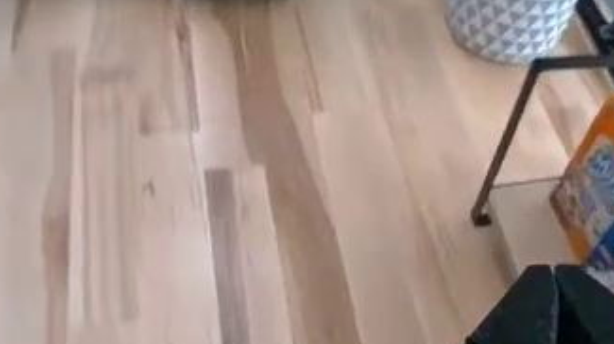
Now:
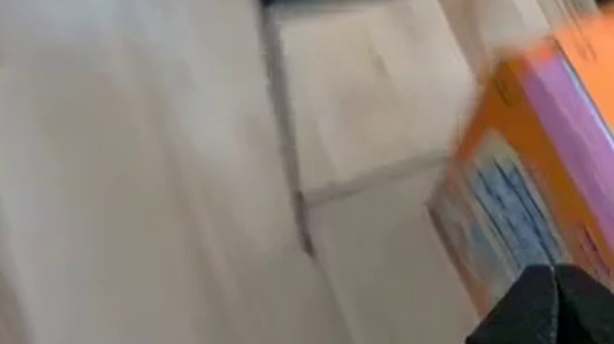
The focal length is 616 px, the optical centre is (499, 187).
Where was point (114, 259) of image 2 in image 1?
[379, 215]
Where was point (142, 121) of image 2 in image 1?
[393, 153]
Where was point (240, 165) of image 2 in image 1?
[442, 180]
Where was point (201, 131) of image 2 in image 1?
[422, 161]
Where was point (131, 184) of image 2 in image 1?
[387, 181]
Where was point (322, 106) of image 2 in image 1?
[484, 158]
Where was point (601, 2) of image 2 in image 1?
out of view
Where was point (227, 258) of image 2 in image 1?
[434, 224]
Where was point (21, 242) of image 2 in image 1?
[335, 200]
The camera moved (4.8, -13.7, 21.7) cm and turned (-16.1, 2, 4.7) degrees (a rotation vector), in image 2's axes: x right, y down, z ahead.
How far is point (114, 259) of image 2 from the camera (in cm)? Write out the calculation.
Match in image 1: (379, 215)
Lens distortion: small
With the camera's turn undone = (379, 215) rotated by (16.1, -2, -4.7) degrees = (349, 50)
Parallax in x = 349 - 114 = 235 px
Pixels from centre = 349 - 499 = -150 px
Depth = (focal length * move right - pixels from centre * move ahead) / parallax = (616 * 4.8 - (-150) * 21.7) / 235 = (2956.8 - (-3255)) / 235 = 6211.8 / 235 = 26.4 cm
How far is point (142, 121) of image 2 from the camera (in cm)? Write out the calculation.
Match in image 1: (393, 153)
Lens distortion: small
With the camera's turn undone = (393, 153) rotated by (16.1, -2, -4.7) degrees = (354, -18)
Parallax in x = 354 - 142 = 212 px
Pixels from centre = 354 - 499 = -145 px
Depth = (focal length * move right - pixels from centre * move ahead) / parallax = (616 * 4.8 - (-145) * 21.7) / 212 = (2956.8 - (-3146.5)) / 212 = 6103.3 / 212 = 28.8 cm
